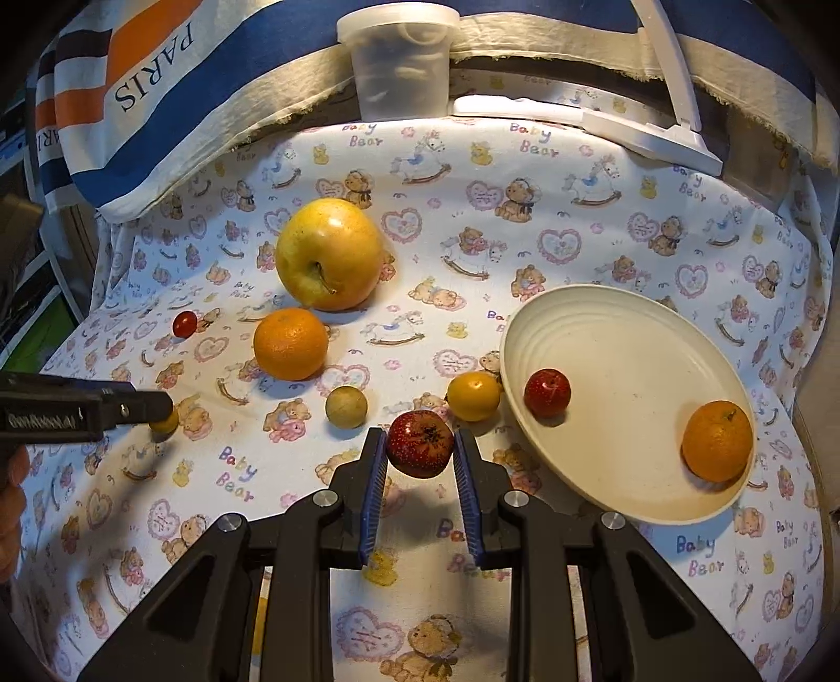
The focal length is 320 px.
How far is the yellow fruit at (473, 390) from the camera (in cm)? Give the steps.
Actual size: about 2.7 cm
Edge pixels: (473, 371), (473, 421)
Size in pixels = 421 - 371 = 50 px
Distance from the camera = focal length * actual size / size in pixels = 320 * 2.7 / 50 = 17.3 cm
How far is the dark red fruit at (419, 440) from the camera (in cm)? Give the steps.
Actual size: about 2.6 cm
Edge pixels: (408, 475), (430, 410)
Size in pixels = sqrt((430 - 408)^2 + (475 - 410)^2) = 69 px
Distance from the camera = focal length * actual size / size in pixels = 320 * 2.6 / 69 = 12.1 cm
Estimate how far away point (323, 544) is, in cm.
6.6
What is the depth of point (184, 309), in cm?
28.1
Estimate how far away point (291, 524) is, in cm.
6.6
